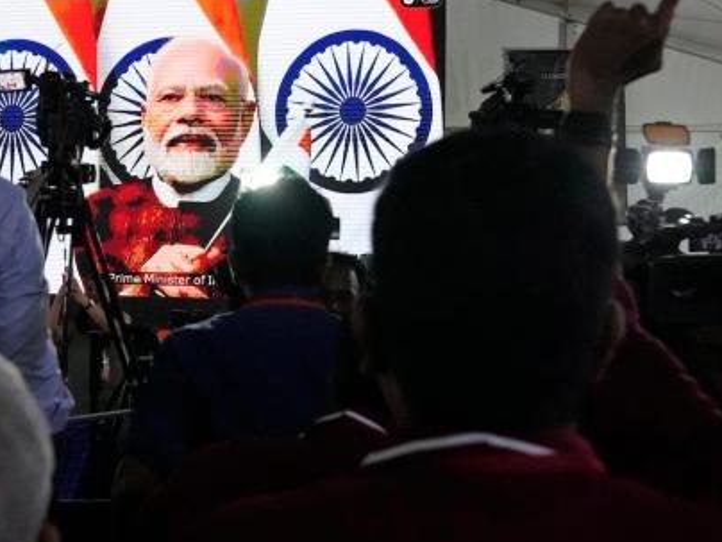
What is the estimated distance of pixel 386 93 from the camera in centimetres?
793

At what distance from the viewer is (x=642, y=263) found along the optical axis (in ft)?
7.90

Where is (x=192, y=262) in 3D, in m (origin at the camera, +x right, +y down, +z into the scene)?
(-1.00, -0.05, 7.80)

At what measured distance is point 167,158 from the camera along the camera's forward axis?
7.95 m

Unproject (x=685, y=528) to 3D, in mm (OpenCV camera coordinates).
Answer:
(201, 160, 886)

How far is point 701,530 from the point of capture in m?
0.89

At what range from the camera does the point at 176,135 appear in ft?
26.3

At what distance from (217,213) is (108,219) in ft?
2.16

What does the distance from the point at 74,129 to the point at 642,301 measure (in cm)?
168

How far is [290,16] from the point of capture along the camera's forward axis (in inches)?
316

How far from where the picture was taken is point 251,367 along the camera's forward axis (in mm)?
2076

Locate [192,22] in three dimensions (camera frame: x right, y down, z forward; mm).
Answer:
(-1047, -1550, 8125)

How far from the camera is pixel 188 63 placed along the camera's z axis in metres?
8.08

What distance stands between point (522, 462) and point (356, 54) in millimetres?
7222

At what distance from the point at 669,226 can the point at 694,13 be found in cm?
616

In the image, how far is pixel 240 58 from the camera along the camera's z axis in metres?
8.06

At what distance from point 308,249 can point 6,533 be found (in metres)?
1.41

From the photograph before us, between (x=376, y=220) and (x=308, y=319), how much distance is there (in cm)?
119
